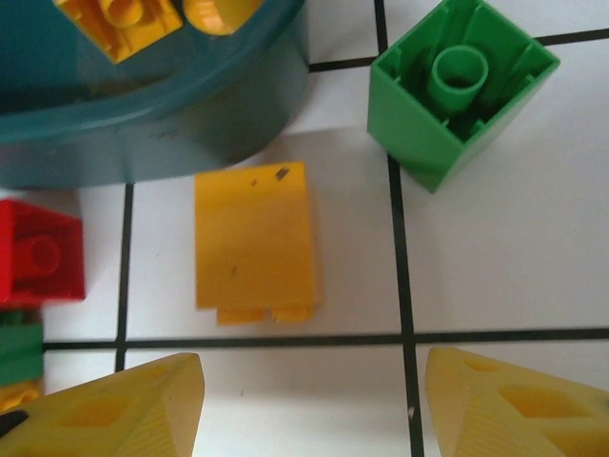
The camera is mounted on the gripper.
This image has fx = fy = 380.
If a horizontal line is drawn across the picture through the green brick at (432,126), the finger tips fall below it.
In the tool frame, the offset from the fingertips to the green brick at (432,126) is 28 mm to the right, 55 mm up and 23 mm forward.
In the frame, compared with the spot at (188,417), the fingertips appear higher.
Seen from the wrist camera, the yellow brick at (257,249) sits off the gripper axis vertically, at 24 mm up.
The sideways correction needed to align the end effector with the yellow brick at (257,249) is 15 mm to the left.
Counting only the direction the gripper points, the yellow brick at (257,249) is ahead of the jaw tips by 19 mm.
